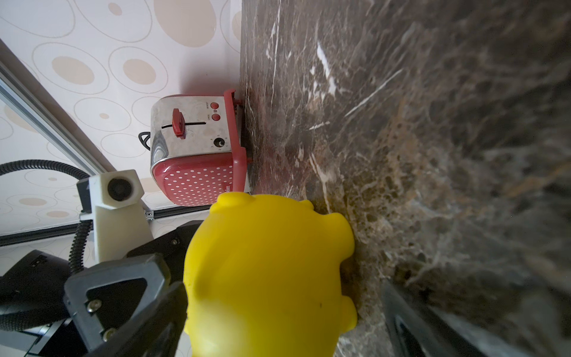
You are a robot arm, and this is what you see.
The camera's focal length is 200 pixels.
- Turning the picture 90 degrees anticlockwise into portrait, which half would hold the red polka-dot toaster, the bottom or top?
= bottom
- If the photo were flipped horizontally, which side would the red polka-dot toaster be on, left or right?
= right
- If the image is read out row by row starting from the top, is the red polka-dot toaster reached before the yellow piggy bank?
= yes
- If you slide a sheet of paper down over the printed photo from its top edge, which of the red polka-dot toaster or the yellow piggy bank gets hidden first?
= the red polka-dot toaster
